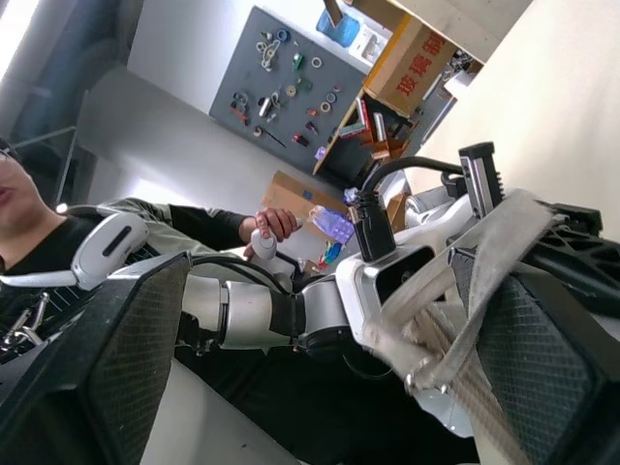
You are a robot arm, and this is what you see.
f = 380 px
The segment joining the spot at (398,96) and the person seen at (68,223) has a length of 1.046 m.
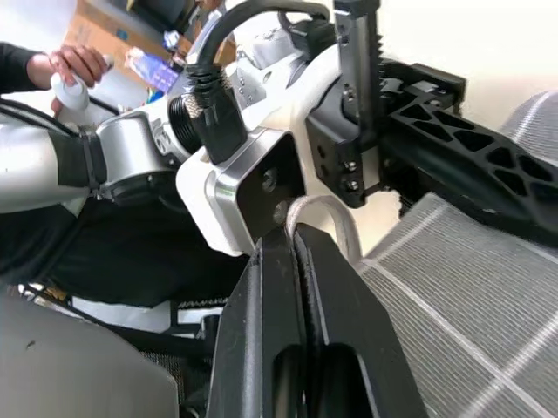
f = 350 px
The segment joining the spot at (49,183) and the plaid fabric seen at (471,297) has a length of 0.276 m.
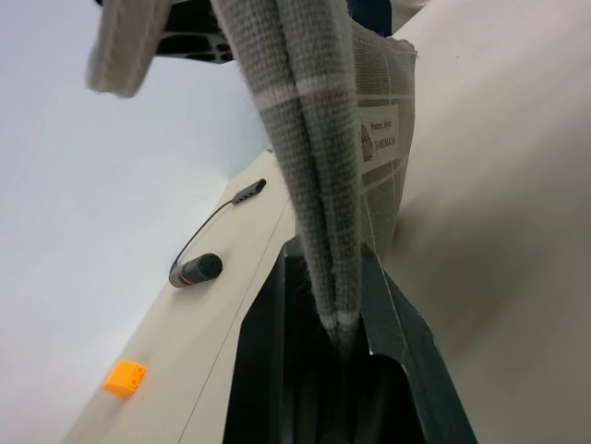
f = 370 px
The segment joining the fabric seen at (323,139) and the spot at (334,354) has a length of 0.036 m.
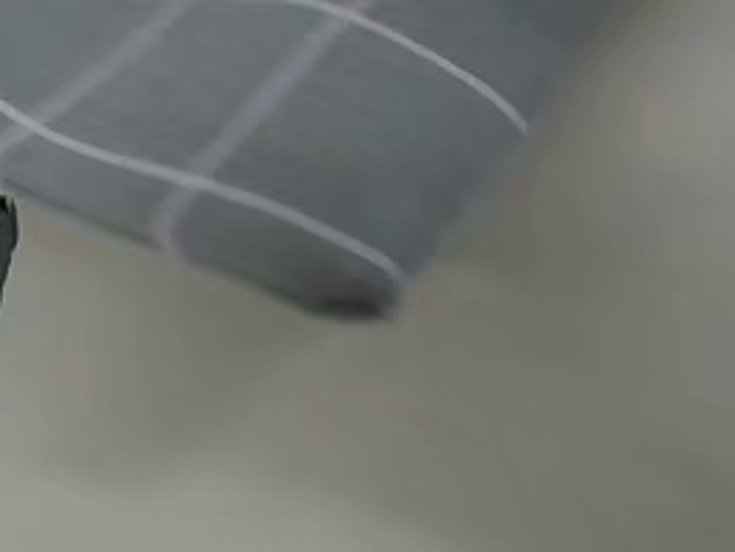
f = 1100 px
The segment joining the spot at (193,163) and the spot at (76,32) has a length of 0.053 m.
